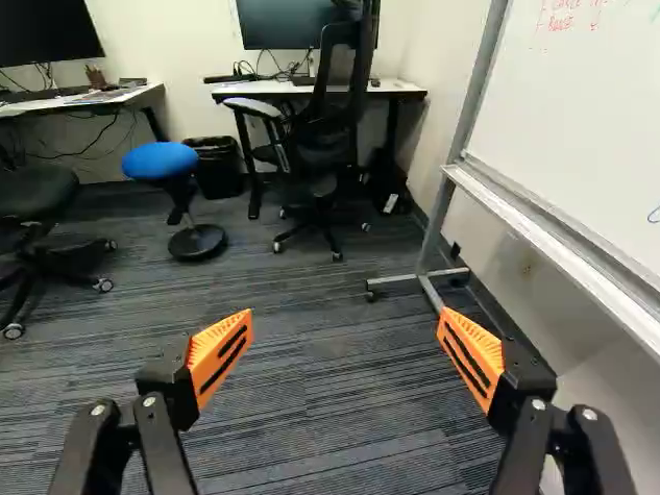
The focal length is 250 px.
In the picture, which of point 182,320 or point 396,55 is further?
point 396,55

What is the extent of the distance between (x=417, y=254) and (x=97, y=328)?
1679 millimetres

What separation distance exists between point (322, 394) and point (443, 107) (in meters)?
1.585

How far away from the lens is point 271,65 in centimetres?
170.2

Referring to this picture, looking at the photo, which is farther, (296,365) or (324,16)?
(324,16)

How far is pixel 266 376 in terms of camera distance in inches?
37.60

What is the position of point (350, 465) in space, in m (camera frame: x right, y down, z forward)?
(0.065, 0.683, 0.731)

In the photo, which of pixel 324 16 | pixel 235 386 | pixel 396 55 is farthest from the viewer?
pixel 396 55

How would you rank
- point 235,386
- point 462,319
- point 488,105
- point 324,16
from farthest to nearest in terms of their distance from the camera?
point 324,16
point 235,386
point 488,105
point 462,319

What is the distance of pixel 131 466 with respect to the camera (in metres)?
0.739

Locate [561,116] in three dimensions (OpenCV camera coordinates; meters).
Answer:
(0.486, -0.276, 0.504)

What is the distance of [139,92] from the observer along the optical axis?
147.5 centimetres

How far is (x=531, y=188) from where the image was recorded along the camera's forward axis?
0.587 m

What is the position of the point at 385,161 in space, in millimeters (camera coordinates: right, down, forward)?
(447, -696, 2021)

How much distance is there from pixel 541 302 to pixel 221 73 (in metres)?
2.214

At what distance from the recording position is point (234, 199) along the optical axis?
2.071 meters

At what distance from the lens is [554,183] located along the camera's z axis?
530mm

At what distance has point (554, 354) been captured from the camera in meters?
0.818

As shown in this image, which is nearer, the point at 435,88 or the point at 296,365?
the point at 296,365

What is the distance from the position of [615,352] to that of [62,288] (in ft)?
7.479

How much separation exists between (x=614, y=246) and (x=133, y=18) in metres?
2.389

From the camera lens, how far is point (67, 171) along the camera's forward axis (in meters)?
1.213

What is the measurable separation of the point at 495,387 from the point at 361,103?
47.38 inches
